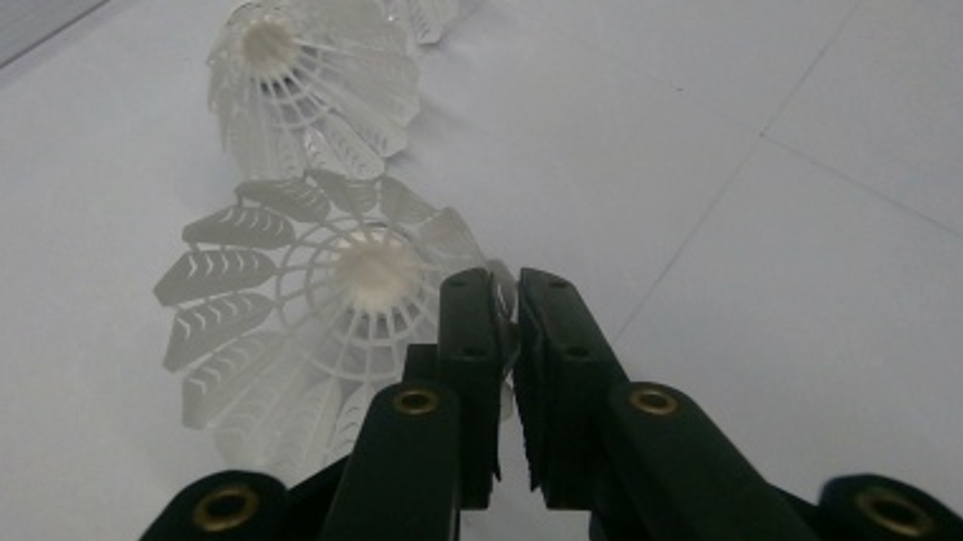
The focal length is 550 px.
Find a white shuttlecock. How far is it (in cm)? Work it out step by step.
Location: (302, 284)
Opposite edges: (198, 426), (392, 180)
Span in the image = √((392 - 198)² + (426 - 180)²) = 313 px
True span ≈ 8.6 cm
Distance from the camera = focal length × true span / span in the image = 550 × 8.6 / 313 = 15.1 cm
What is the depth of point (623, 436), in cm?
6.7
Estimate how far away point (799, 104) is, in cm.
19.8
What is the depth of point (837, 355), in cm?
15.7
